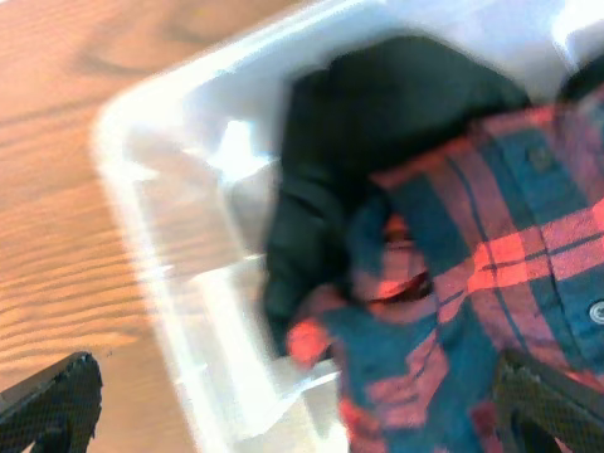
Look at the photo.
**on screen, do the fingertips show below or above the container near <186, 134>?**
below

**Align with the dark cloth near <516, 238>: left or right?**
right

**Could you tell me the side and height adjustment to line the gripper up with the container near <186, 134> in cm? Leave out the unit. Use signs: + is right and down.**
(-6.0, -1.3)

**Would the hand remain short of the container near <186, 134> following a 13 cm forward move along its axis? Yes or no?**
yes

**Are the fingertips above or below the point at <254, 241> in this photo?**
below

